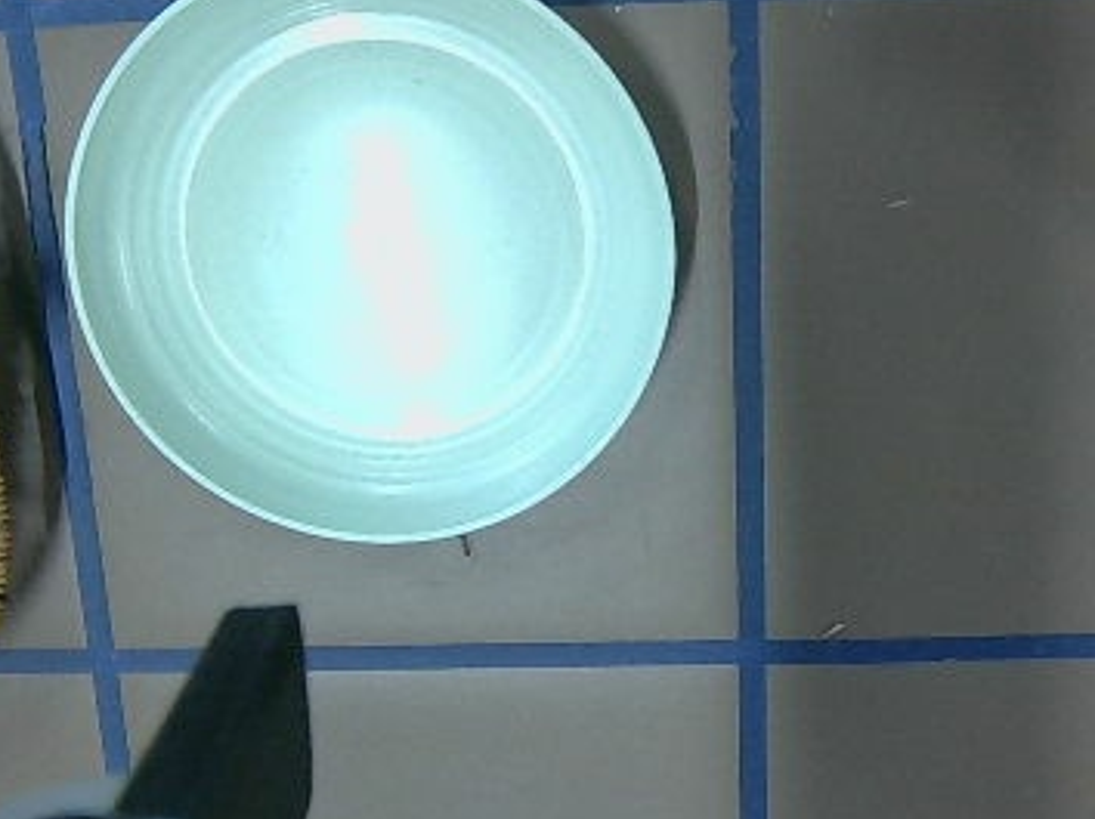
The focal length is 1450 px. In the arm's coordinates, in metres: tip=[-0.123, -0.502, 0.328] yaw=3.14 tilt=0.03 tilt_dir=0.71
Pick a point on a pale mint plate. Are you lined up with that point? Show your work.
Pale mint plate: pixel (372, 205)
Going straight down, the gripper lands at: (714, 175)
Offset right in the image ≈ -0.113 m
Offset up in the image ≈ -0.007 m
Image right, in the arm's axes = (cos(yaw), sin(yaw)) = (cos(3.14), sin(3.14)) = (-1.000, 0.002)
Image up, in the arm's axes = (-sin(yaw), cos(yaw)) = (-0.002, -1.000)
Move = offset right × image right + offset up × image up = -0.113 × (-1.000, 0.002) + (-0.007) × (-0.002, -1.000) = (0.113, 0.007) m
Goal = tip + move = (-0.123, -0.502) + (0.113, 0.007) = (-0.010, -0.495) m
Length of the move = √(0.113² + 0.007²) = 0.113 m
Lined up (within 0.02 m)? 0.113 ≥ 0.02, so no
